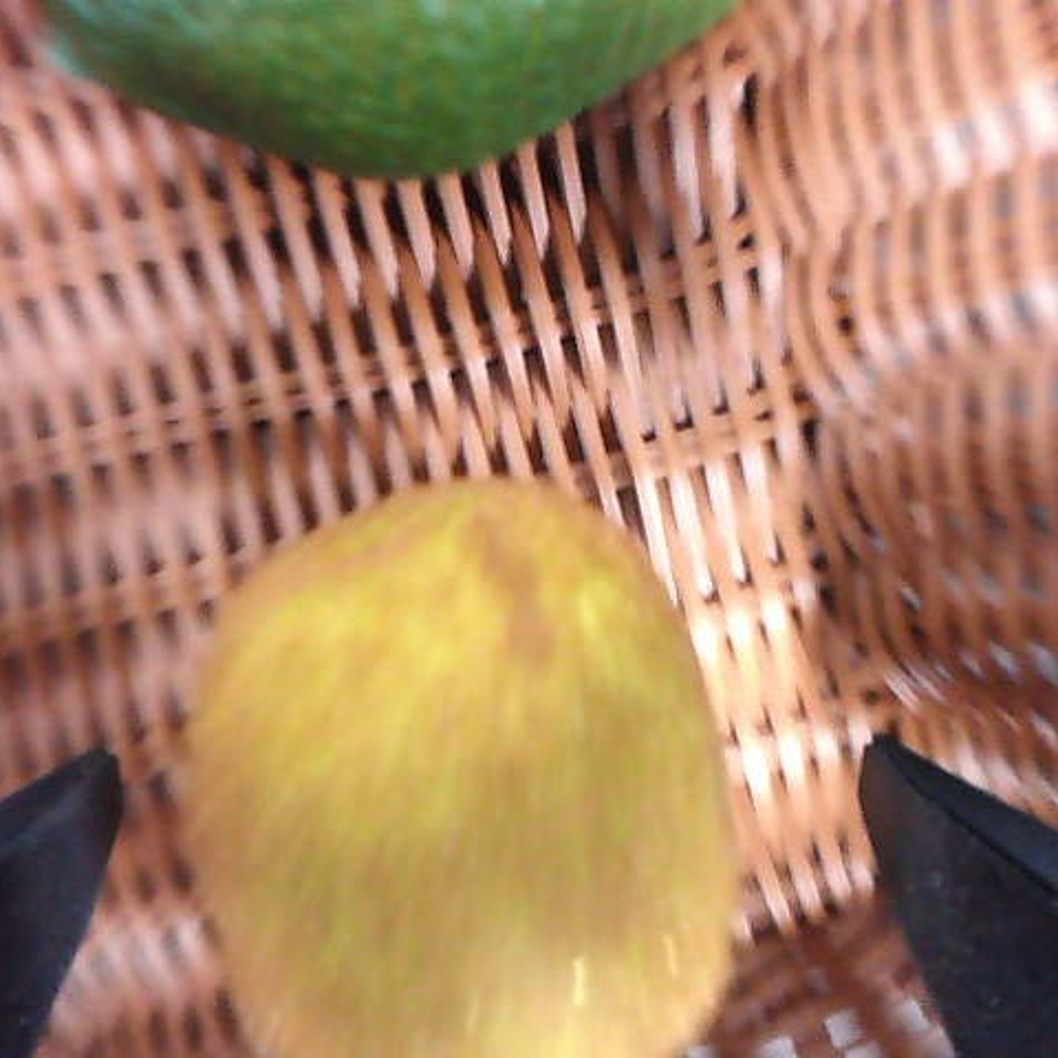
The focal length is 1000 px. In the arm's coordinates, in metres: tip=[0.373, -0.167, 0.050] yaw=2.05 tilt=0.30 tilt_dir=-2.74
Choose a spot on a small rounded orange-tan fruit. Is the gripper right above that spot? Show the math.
Small rounded orange-tan fruit: pixel (470, 774)
Where the gripper would land: (503, 771)
Error right in the picture: about -0.004 m
Error up in the picture: about 0.010 m
Picture right, in the arm's axes = (cos(yaw), sin(yaw)) = (cos(2.05), sin(2.05)) = (-0.461, 0.887)
Picture up, in the arm's axes = (-sin(yaw), cos(yaw)) = (-0.887, -0.461)
Move = error right * picture right + error up * picture up = -0.004 * (-0.461, 0.887) + 0.010 * (-0.887, -0.461) = (-0.007, -0.008) m
New position = tip + move = (0.373, -0.167) + (-0.007, -0.008) = (0.366, -0.175) m
Length of the move = sqrt((-0.007)^2 + (-0.008)^2) = 0.011 m
Lined up (within 0.02 m)? 0.011 < 0.02, so yes
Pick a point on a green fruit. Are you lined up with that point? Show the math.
Green fruit: pixel (380, 67)
Where the gripper would land: (503, 771)
Error right in the picture: about -0.011 m
Error up in the picture: about 0.074 m
Picture right, in the arm's axes = (cos(yaw), sin(yaw)) = (cos(2.05), sin(2.05)) = (-0.461, 0.887)
Picture up, in the arm's axes = (-sin(yaw), cos(yaw)) = (-0.887, -0.461)
Move = error right * picture right + error up * picture up = -0.011 * (-0.461, 0.887) + 0.074 * (-0.887, -0.461) = (-0.061, -0.044) m
New position = tip + move = (0.373, -0.167) + (-0.061, -0.044) = (0.312, -0.211) m
Length of the move = sqrt((-0.061)^2 + (-0.044)^2) = 0.075 m
Lined up (within 0.02 m)? 0.075 >= 0.02, so no
